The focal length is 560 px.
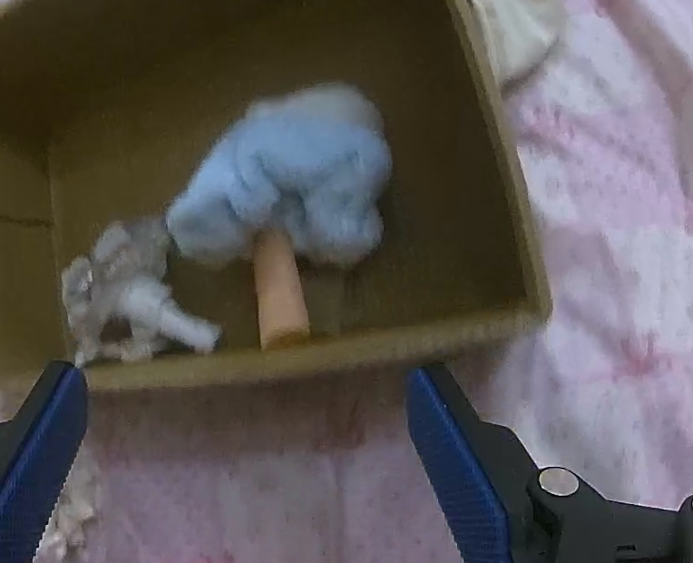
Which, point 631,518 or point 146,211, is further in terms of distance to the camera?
point 146,211

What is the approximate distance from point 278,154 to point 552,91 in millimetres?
152

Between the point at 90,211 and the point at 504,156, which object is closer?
the point at 504,156

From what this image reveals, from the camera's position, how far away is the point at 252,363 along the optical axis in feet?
0.599

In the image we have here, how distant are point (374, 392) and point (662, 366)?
0.396ft

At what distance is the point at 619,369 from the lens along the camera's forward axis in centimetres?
19.6

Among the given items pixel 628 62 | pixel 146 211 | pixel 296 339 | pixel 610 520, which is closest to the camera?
pixel 610 520

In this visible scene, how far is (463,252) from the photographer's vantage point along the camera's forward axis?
24.3cm

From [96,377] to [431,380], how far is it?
14.4 cm

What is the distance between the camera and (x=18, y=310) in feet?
0.950

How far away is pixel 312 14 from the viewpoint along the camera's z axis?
10.57 inches

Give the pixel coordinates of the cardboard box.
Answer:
[483, 106]

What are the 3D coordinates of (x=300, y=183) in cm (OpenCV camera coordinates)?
(-1.8, -3.8, 21.8)

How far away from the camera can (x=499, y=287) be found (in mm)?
234

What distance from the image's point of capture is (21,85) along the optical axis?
282 mm

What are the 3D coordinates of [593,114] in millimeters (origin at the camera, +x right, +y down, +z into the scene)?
(128, -79, 254)

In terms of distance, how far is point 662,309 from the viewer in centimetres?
20.0

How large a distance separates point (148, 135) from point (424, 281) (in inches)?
7.09
